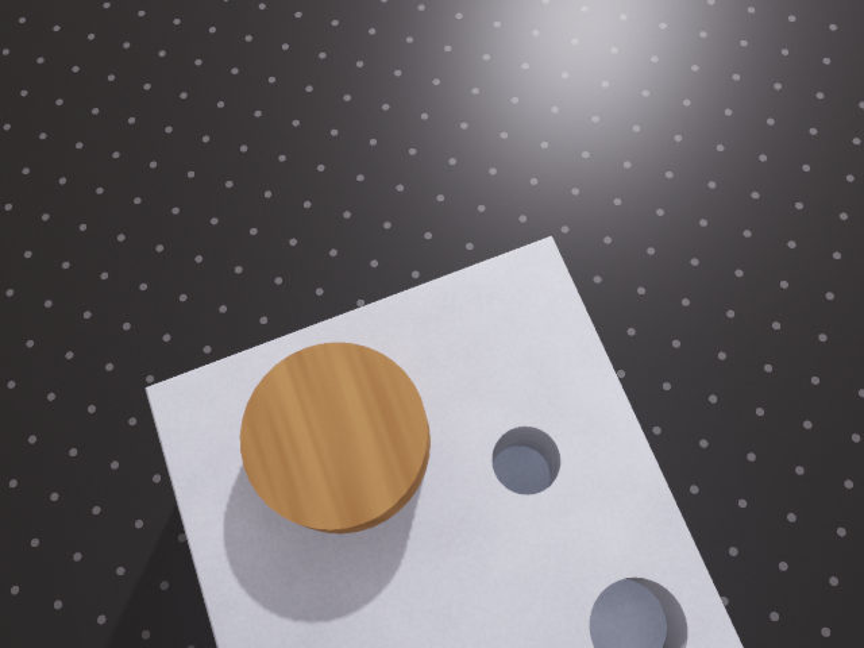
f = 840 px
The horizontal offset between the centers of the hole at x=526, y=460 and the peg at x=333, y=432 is 4.1 centimetres.
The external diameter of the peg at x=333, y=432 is 4.0 centimetres.
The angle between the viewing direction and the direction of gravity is 18°.
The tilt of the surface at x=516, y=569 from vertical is 90°.
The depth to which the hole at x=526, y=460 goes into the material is 2.7 centimetres.
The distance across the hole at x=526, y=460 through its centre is 1.5 centimetres.
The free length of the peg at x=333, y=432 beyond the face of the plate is 1.3 centimetres.
